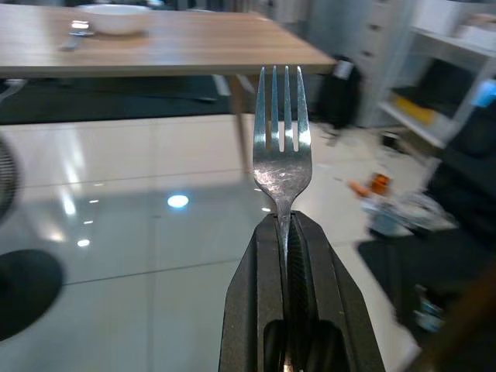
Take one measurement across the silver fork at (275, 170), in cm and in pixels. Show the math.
True size ~ 2.2 cm
Endpoints: (254, 172), (312, 169)
Size in pixels = sqrt((312 - 254)**2 + (172 - 169)**2) = 58 px
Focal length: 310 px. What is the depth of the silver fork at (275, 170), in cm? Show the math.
Depth = focal length * true size / size in pixels = 310 * 2.2 / 58 = 11.8 cm
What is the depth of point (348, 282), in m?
0.076
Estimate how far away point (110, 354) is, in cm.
79.8
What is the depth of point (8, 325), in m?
0.830
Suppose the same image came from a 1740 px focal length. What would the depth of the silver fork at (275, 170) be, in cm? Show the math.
Depth = focal length * true size / size in pixels = 1740 * 2.2 / 58 = 66.0 cm
